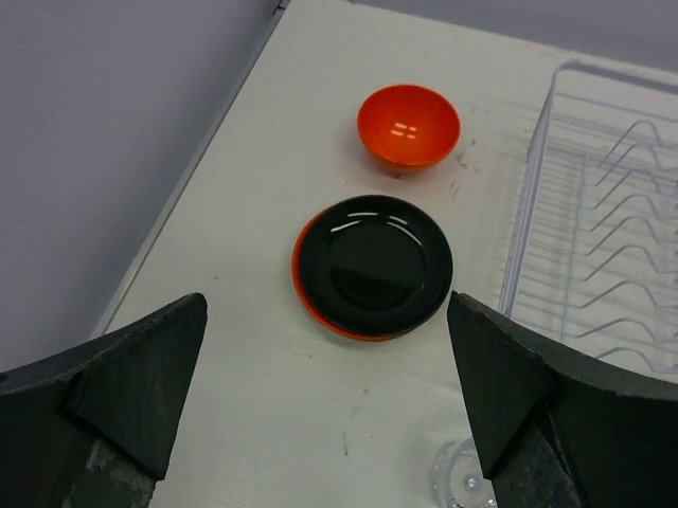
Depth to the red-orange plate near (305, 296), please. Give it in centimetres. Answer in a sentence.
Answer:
The red-orange plate near (305, 296) has a depth from the camera of 39.3 centimetres.
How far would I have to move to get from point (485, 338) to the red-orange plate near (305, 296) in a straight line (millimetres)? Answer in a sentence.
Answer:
The red-orange plate near (305, 296) lies at a distance from point (485, 338) of about 288 millimetres.
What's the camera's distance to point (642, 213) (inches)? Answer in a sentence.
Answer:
Point (642, 213) appears at a camera distance of 18.4 inches.
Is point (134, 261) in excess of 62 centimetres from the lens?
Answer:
no
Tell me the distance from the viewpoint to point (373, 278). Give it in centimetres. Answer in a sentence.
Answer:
The range from the camera to point (373, 278) is 41.1 centimetres.
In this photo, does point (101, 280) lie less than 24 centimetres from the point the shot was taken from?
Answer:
no
